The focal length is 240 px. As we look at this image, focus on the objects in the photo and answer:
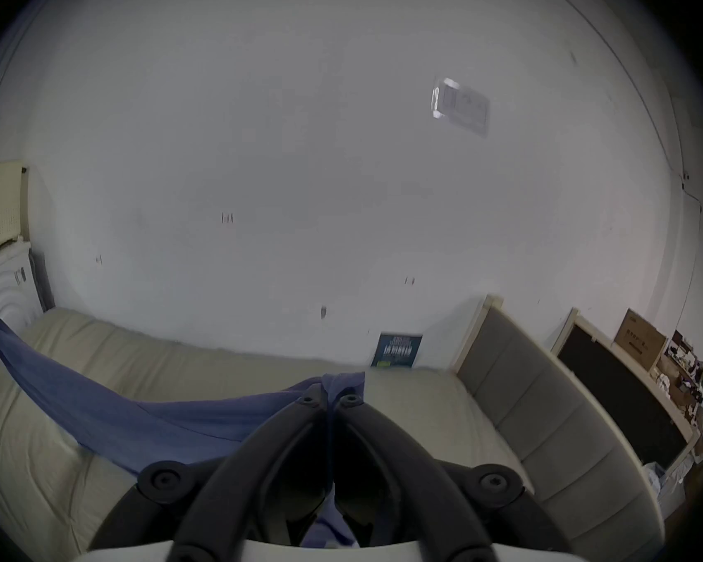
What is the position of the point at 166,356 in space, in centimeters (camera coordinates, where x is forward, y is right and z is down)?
(60.9, -63.1, 25.7)

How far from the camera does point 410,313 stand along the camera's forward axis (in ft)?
2.700

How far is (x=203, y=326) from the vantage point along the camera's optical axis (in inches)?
28.76

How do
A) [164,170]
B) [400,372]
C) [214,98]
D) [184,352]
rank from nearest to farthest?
[214,98], [164,170], [184,352], [400,372]

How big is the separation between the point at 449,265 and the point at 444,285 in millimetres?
74

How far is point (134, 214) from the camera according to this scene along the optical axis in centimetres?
55.4

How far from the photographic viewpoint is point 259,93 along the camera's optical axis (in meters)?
0.503

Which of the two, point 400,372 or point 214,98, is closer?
point 214,98

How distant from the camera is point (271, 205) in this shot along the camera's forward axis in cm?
63.3

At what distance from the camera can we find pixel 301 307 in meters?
0.760

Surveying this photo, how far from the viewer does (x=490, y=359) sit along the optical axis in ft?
2.246

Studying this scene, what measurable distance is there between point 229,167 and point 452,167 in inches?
26.73

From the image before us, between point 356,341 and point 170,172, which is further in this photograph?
point 356,341

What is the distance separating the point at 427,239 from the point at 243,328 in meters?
0.694

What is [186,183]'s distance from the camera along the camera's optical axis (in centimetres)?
56.2

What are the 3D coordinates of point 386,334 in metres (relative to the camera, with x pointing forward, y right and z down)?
(0.842, 0.130, 0.194)

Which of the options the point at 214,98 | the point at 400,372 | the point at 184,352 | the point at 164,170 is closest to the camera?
the point at 214,98

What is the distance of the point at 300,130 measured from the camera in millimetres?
567

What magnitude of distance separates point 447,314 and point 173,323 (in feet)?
3.432

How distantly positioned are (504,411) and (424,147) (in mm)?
835

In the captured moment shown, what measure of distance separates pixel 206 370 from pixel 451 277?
887mm

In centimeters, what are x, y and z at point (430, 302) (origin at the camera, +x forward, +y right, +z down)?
(81.6, 28.5, 7.7)

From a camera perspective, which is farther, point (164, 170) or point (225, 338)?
point (225, 338)
